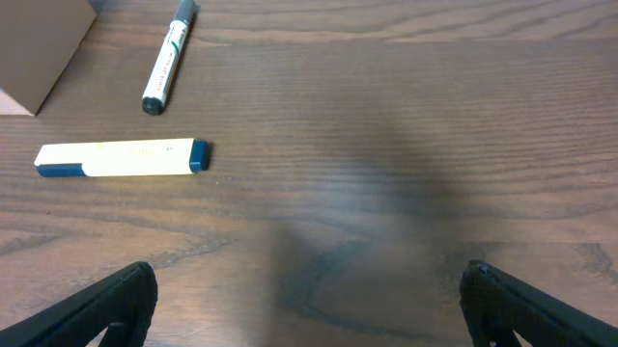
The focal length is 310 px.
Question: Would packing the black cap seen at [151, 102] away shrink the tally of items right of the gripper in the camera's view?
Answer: No.

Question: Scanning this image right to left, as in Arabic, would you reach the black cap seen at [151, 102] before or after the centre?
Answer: After.

